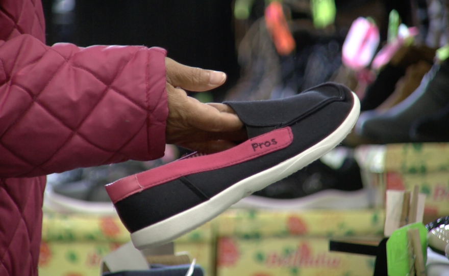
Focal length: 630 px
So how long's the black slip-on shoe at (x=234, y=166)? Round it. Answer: It measures roughly 10 inches.
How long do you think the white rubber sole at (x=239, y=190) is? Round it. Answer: It measures roughly 10 inches.
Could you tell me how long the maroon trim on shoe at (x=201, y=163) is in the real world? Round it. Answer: Roughly 7 inches.
